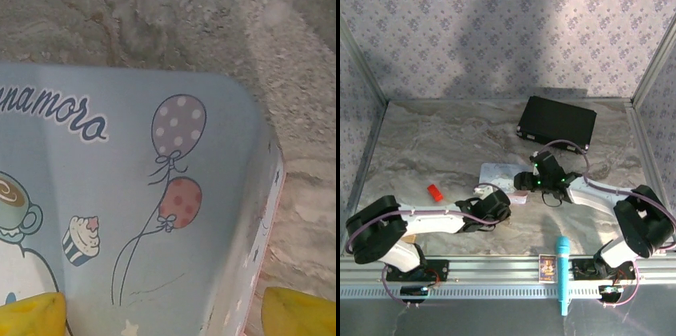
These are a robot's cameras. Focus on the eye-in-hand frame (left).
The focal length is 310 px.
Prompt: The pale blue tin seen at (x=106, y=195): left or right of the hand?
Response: Pretty sure it's left.

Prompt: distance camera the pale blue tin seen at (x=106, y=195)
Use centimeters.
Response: The pale blue tin seen at (x=106, y=195) sits about 9.1 centimeters away.

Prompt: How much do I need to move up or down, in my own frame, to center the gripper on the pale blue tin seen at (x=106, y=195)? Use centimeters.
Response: Target offset 3.1 centimeters up.

